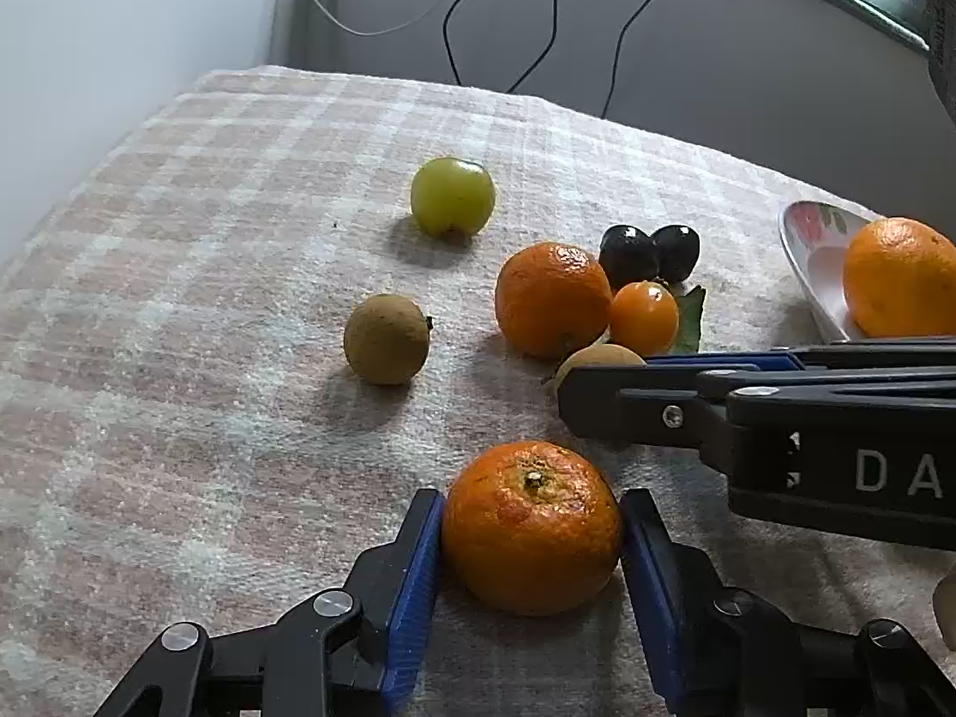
> Is the part of the checked cloth at pixel x=116, y=399 lost if only the right half of the frame is kept?
[A] yes [B] no
A
> Does dragging the checked cloth at pixel x=116, y=399 leftward take it away from the middle of the image?
[A] no [B] yes
B
